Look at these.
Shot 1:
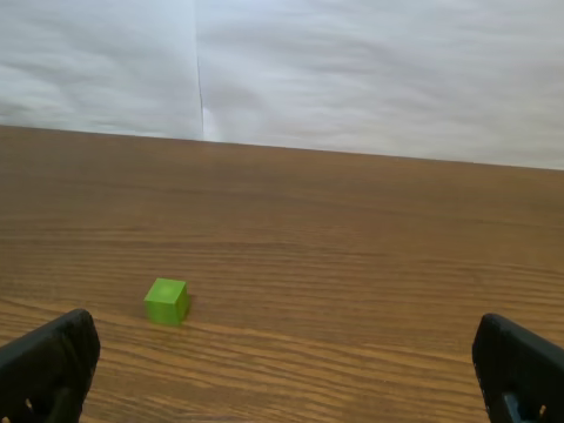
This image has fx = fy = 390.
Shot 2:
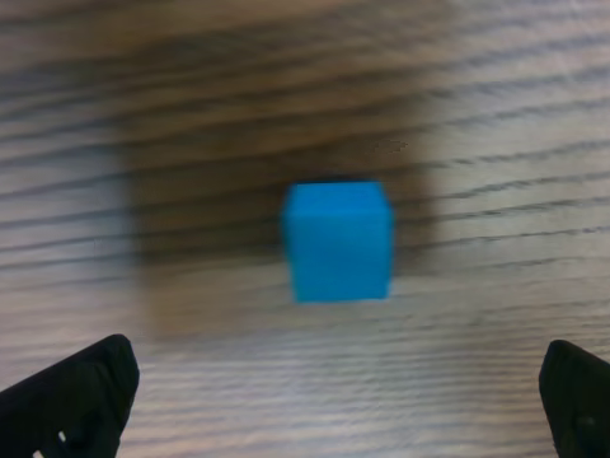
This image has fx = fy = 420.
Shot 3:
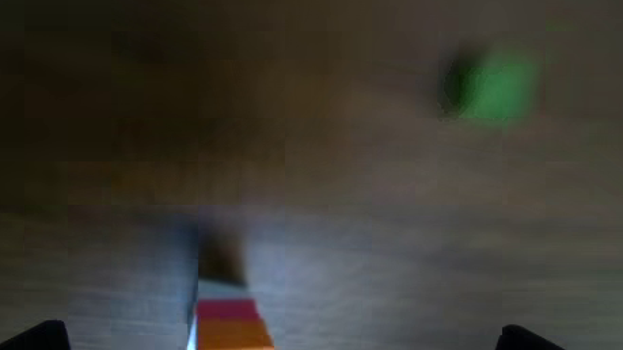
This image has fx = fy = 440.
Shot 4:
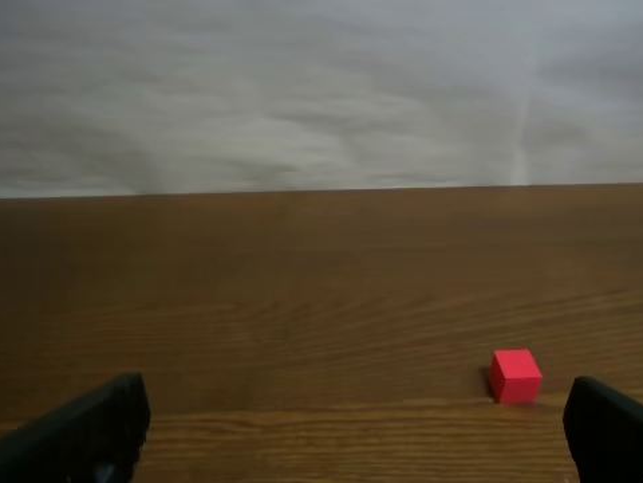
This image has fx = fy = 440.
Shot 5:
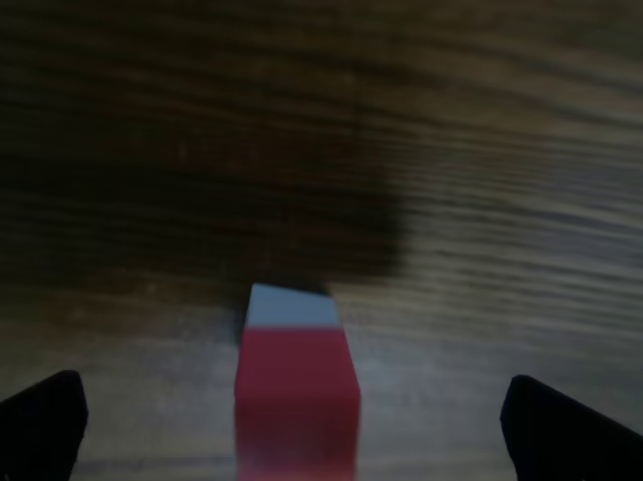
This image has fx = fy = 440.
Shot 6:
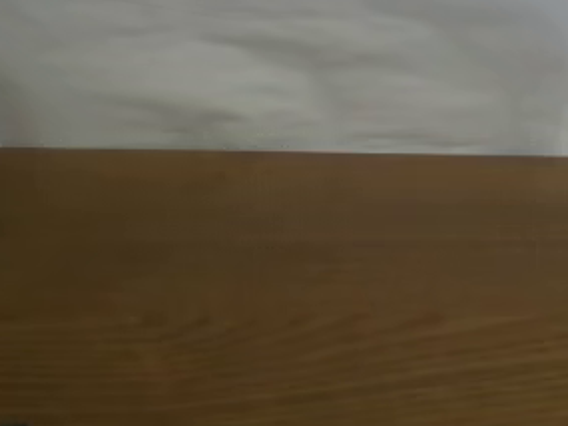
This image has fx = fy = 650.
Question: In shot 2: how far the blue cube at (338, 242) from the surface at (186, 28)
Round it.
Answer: 7 cm.

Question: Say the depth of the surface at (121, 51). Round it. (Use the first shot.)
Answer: 61 cm.

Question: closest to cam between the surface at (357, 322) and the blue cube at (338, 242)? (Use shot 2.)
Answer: The blue cube at (338, 242).

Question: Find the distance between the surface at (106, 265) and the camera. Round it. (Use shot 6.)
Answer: 47 cm.

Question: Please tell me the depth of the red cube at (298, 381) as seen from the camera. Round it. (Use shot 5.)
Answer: 9 cm.

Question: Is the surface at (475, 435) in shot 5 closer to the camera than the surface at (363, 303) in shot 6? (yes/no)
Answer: Yes.

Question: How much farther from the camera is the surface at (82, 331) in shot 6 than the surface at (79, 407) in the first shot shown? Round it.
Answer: 31 cm.

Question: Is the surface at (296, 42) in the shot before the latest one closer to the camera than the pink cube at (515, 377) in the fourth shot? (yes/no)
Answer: Yes.

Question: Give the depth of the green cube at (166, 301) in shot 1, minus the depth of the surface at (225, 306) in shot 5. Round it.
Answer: 17 cm.

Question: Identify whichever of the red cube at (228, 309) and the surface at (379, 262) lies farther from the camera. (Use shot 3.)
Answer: The surface at (379, 262).

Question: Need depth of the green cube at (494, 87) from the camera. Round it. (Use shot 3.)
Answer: 21 cm.

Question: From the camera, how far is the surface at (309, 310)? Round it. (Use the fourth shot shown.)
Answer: 40 cm.

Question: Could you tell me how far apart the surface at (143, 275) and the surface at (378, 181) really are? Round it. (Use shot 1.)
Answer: 34 cm.

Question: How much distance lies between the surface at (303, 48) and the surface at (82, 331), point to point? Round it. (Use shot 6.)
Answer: 33 cm.

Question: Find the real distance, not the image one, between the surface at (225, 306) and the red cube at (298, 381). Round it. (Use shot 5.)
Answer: 5 cm.

